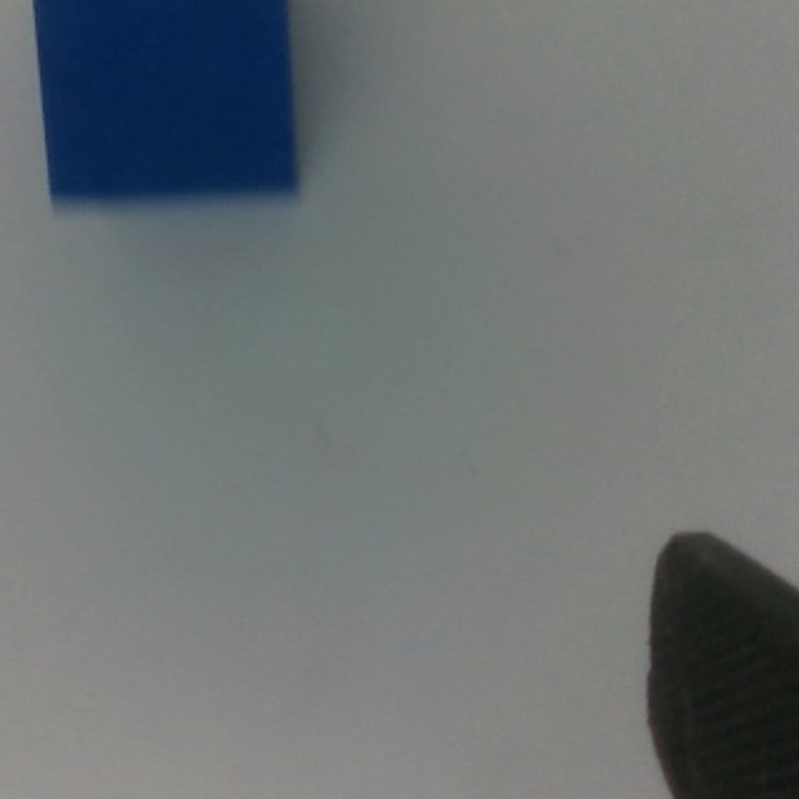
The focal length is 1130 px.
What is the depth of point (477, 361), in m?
0.27
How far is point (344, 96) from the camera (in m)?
0.26
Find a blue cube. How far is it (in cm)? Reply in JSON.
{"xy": [159, 8], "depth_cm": 21.8}
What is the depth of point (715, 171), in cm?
26.0
